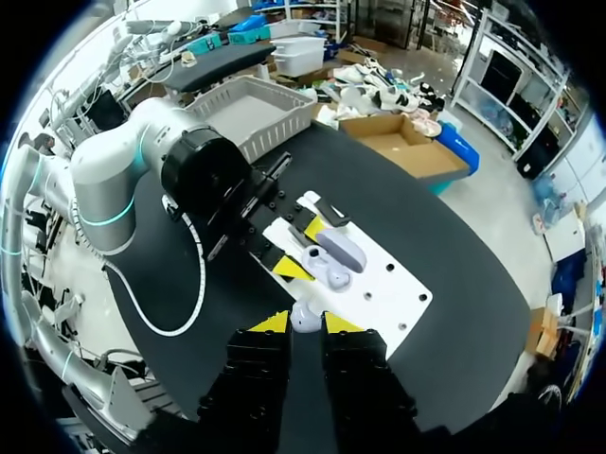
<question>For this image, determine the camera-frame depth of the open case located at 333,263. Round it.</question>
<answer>16 cm</answer>
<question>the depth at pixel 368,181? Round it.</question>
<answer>38 cm</answer>
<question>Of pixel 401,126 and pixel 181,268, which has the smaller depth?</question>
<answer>pixel 181,268</answer>
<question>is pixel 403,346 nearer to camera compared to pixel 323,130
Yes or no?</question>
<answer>yes</answer>
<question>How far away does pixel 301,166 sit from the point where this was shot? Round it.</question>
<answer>40 cm</answer>
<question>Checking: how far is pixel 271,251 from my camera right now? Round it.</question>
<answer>18 cm</answer>
